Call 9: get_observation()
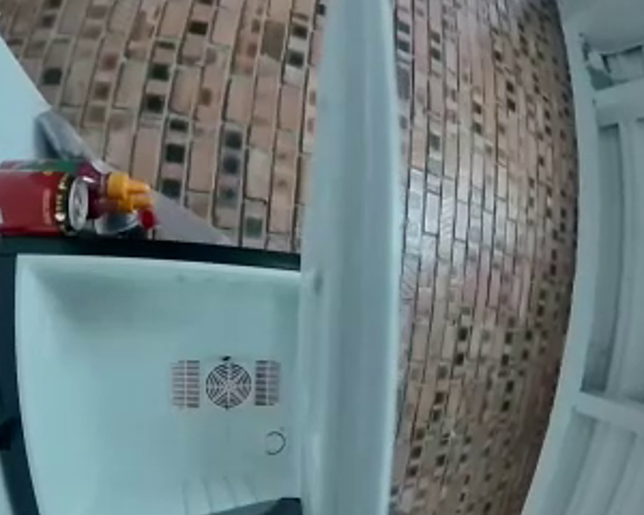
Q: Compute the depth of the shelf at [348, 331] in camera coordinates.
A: 0.063 metres
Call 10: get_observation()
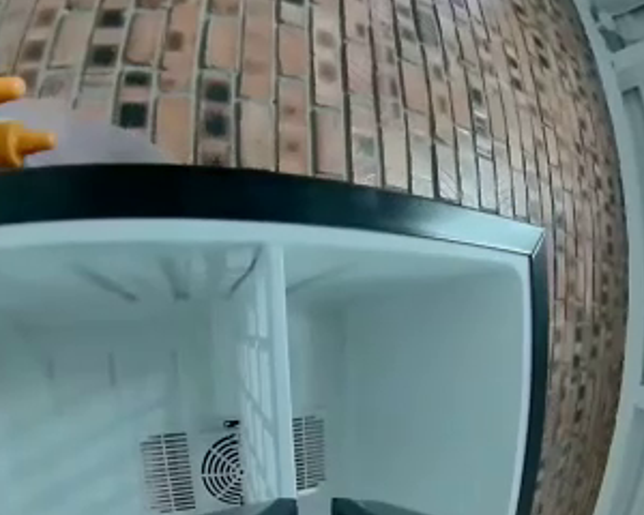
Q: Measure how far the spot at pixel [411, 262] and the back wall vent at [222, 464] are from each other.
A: 0.268 metres
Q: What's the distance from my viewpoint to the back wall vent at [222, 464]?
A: 0.268 metres
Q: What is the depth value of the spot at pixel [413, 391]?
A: 0.244 metres
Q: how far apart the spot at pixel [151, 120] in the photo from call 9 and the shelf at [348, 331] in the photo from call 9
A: 0.747 metres
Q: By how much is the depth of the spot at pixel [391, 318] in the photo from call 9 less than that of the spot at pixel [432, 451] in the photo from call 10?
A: 0.151 metres
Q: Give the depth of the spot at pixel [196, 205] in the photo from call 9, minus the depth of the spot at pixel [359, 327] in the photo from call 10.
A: 0.341 metres
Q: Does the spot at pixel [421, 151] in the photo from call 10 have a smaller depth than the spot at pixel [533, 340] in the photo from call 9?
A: Yes
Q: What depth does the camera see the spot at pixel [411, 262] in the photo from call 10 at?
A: 0.168 metres
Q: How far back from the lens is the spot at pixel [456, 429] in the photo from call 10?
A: 0.199 metres
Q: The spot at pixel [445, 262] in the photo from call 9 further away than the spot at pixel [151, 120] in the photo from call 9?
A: Yes
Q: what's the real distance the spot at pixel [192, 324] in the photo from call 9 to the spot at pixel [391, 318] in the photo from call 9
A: 0.516 metres
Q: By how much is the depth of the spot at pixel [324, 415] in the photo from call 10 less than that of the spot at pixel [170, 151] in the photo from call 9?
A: 0.327 metres
